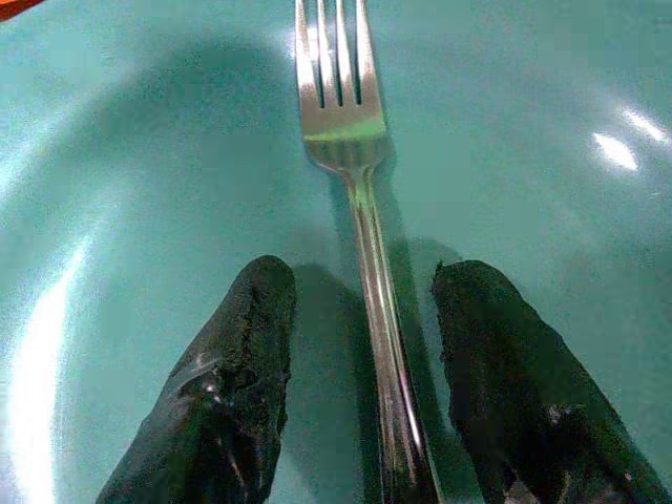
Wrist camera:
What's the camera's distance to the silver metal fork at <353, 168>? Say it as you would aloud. eleven centimetres
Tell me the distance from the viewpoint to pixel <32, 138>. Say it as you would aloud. ten centimetres
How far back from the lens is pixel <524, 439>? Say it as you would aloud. six centimetres
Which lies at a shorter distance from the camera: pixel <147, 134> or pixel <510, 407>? pixel <510, 407>
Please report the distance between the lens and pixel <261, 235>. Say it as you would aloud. eleven centimetres
